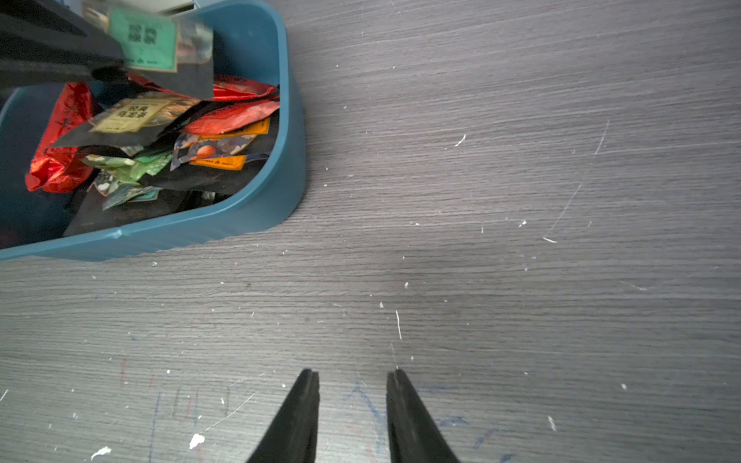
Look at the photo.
TCP to the tea bag seen at x=144, y=40 along tool axis:
5 inches
the tea bag seen at x=144, y=40 sideways distance from gripper:
left: 5 inches
finger-to-storage box seen at x=261, y=208 gap:
4 inches
